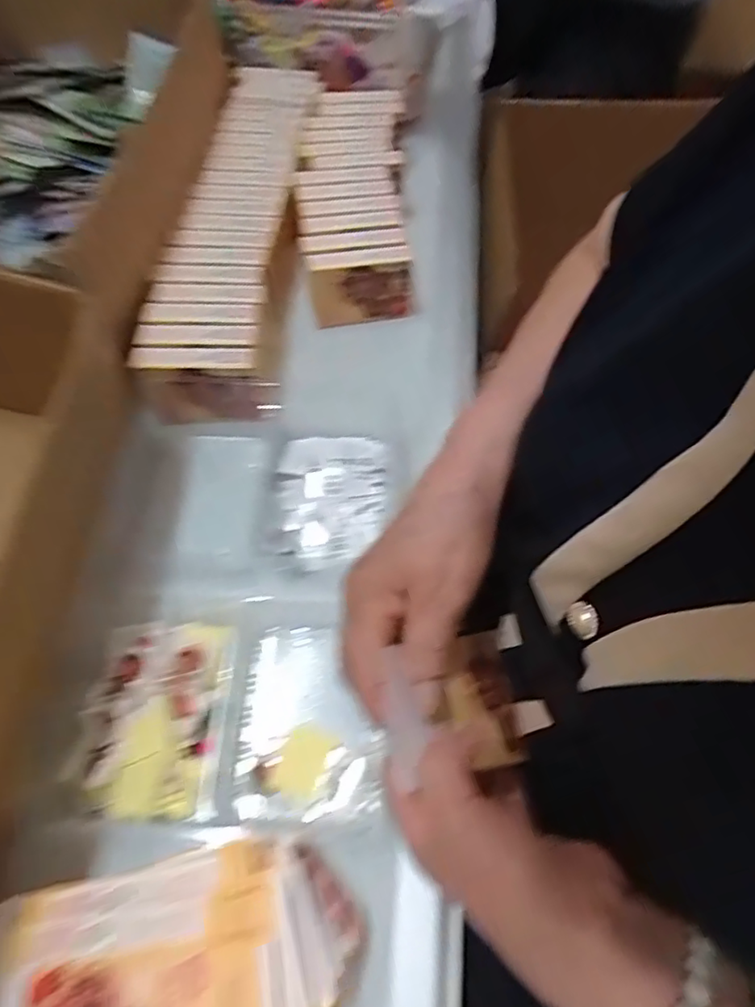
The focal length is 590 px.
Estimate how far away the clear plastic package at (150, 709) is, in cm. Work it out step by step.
Opposite edges: (151, 623), (151, 819)
True span ~ 12.4 cm
Span in pixels = 819 - 623 = 196 px
Depth = focal length * true span / span in pixels = 590 * 12.4 / 196 = 37.3 cm
